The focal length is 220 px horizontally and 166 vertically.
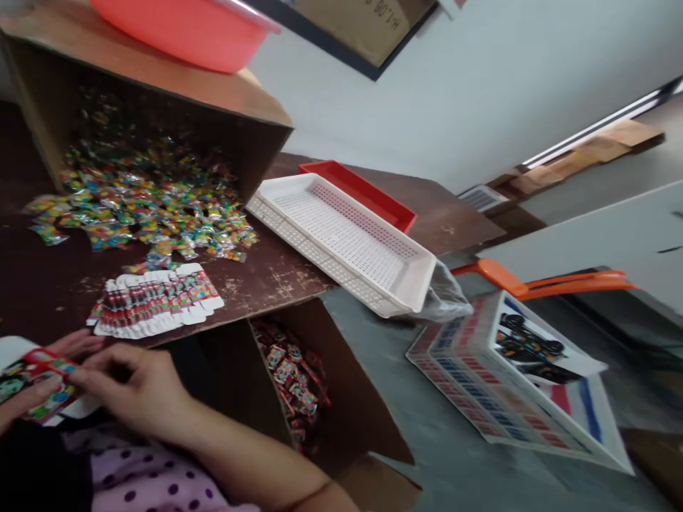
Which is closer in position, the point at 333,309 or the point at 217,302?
the point at 217,302

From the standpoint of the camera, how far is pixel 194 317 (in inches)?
13.34

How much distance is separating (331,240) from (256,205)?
0.297 meters

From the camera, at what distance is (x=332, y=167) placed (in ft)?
3.908

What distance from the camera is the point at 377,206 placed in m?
1.218

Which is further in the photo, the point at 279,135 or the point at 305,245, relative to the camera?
the point at 305,245

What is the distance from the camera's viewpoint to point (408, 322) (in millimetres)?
1833

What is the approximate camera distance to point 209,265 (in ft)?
1.419

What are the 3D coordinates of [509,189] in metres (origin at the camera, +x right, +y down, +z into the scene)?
(2.356, -1.341, 4.444)

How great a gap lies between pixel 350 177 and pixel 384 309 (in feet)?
3.031

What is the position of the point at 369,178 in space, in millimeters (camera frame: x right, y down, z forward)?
(168, -688, 1627)

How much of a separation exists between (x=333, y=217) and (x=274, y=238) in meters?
0.352

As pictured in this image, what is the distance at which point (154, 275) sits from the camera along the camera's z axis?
32.3cm

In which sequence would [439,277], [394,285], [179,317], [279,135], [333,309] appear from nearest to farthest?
[179,317], [279,135], [394,285], [333,309], [439,277]

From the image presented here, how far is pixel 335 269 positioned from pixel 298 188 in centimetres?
44.0

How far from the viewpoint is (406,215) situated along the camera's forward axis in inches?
49.09

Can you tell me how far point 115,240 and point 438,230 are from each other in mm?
1574

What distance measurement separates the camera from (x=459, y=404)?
1.543 metres

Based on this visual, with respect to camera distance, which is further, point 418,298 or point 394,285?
point 394,285

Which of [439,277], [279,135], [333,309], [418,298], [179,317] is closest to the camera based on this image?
[179,317]

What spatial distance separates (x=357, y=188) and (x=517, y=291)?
1620mm

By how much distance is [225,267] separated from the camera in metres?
0.456

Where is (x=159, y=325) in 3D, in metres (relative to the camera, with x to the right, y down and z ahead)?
(-0.276, 0.148, 0.281)
